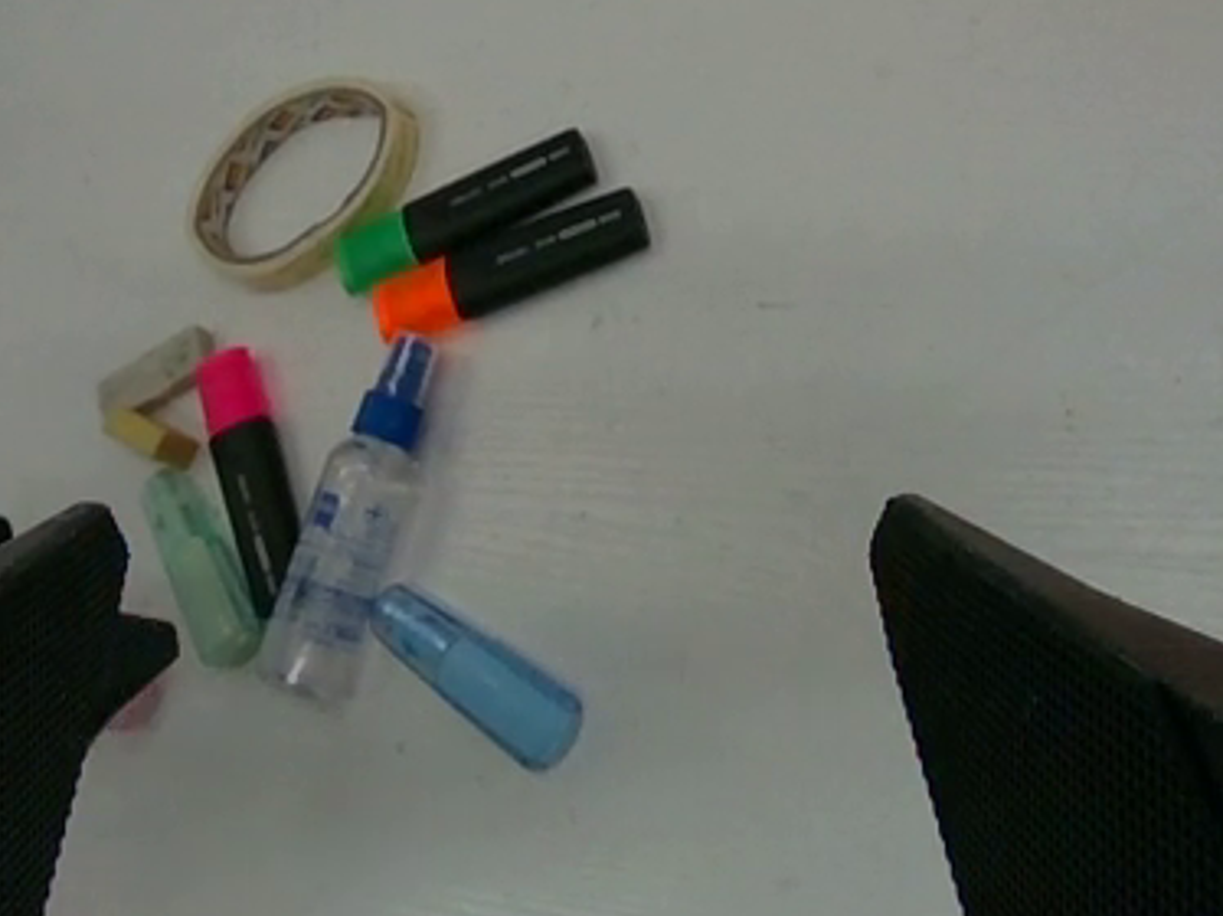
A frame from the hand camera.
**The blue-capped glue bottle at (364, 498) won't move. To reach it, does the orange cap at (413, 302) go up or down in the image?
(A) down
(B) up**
A

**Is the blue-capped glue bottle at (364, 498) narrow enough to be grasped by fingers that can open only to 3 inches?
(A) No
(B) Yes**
B

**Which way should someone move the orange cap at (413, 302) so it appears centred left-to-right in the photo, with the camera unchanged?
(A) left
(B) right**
B

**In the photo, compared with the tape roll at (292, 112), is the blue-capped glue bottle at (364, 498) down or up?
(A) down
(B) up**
A

